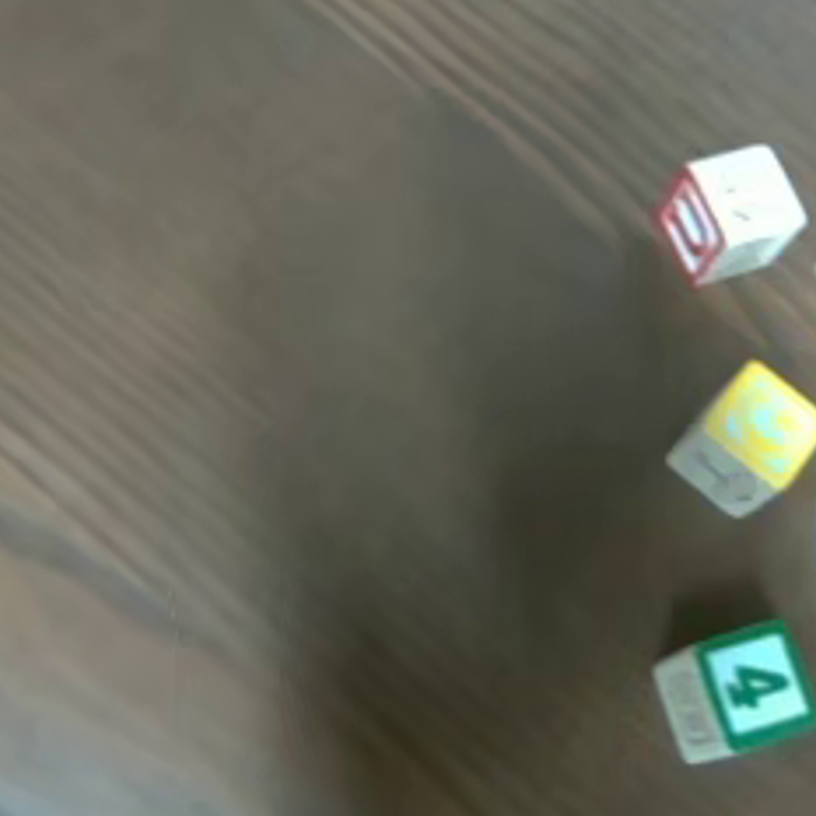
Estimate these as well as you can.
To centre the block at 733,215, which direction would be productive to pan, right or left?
right

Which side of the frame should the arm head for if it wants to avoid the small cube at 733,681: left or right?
left

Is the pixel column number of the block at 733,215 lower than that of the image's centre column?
no

